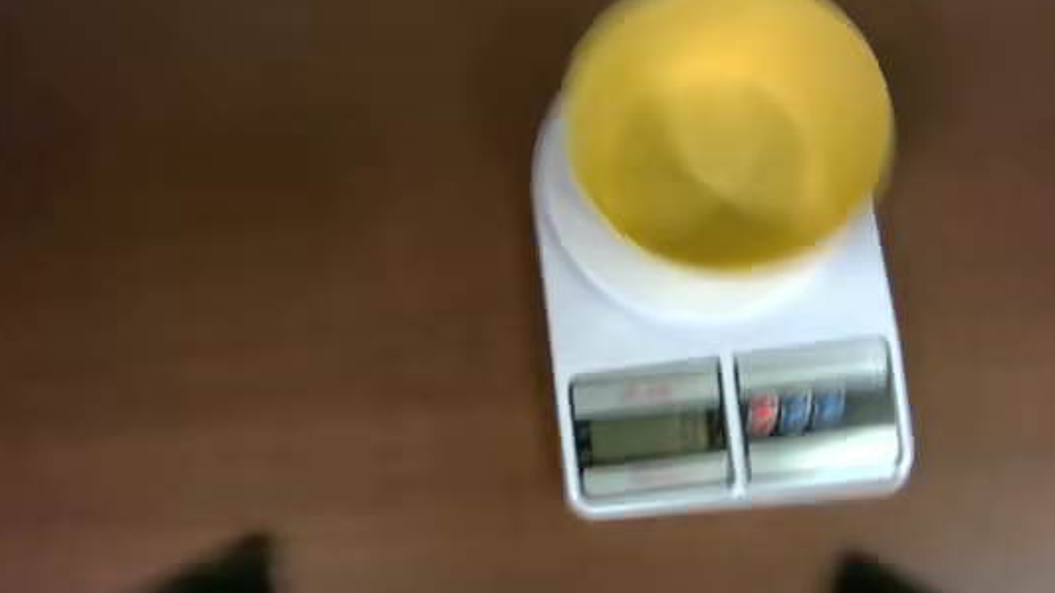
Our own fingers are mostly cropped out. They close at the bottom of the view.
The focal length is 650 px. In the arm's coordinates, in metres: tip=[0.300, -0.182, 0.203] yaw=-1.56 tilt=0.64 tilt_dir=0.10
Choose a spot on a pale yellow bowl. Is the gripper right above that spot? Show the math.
Pale yellow bowl: pixel (726, 110)
Spot straight below the gripper: (589, 505)
Error right in the picture ≈ 0.061 m
Error up in the picture ≈ 0.172 m
Picture right, in the arm's axes = (cos(yaw), sin(yaw)) = (cos(-1.56), sin(-1.56)) = (0.011, -1.000)
Picture up, in the arm's axes = (-sin(yaw), cos(yaw)) = (1.000, 0.011)
Move = error right × picture right + error up × picture up = 0.061 × (0.011, -1.000) + 0.172 × (1.000, 0.011) = (0.173, -0.059) m
Target = tip + move = (0.300, -0.182) + (0.173, -0.059) = (0.473, -0.241) m
Length of the move = √(0.173² + (-0.059)²) = 0.183 m
Lined up (within 0.02 m)? 0.183 ≥ 0.02, so no
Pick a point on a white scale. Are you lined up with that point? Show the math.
White scale: pixel (730, 377)
Spot straight below the gripper: (589, 505)
Error right in the picture ≈ 0.063 m
Error up in the picture ≈ 0.056 m
Picture right, in the arm's axes = (cos(yaw), sin(yaw)) = (cos(-1.56), sin(-1.56)) = (0.011, -1.000)
Picture up, in the arm's axes = (-sin(yaw), cos(yaw)) = (1.000, 0.011)
Move = error right × picture right + error up × picture up = 0.063 × (0.011, -1.000) + 0.056 × (1.000, 0.011) = (0.057, -0.062) m
Target = tip + move = (0.300, -0.182) + (0.057, -0.062) = (0.357, -0.244) m
Length of the move = √(0.057² + (-0.062)²) = 0.084 m
Lined up (within 0.02 m)? 0.084 ≥ 0.02, so no
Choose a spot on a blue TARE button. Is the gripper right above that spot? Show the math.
Blue TARE button: pixel (796, 401)
Spot straight below the gripper: (589, 505)
Error right in the picture ≈ 0.091 m
Error up in the picture ≈ 0.046 m
Picture right, in the arm's axes = (cos(yaw), sin(yaw)) = (cos(-1.56), sin(-1.56)) = (0.011, -1.000)
Picture up, in the arm's axes = (-sin(yaw), cos(yaw)) = (1.000, 0.011)
Move = error right × picture right + error up × picture up = 0.091 × (0.011, -1.000) + 0.046 × (1.000, 0.011) = (0.047, -0.090) m
Target = tip + move = (0.300, -0.182) + (0.047, -0.090) = (0.347, -0.272) m
Length of the move = √(0.047² + (-0.090)²) = 0.102 m
Lined up (within 0.02 m)? 0.102 ≥ 0.02, so no
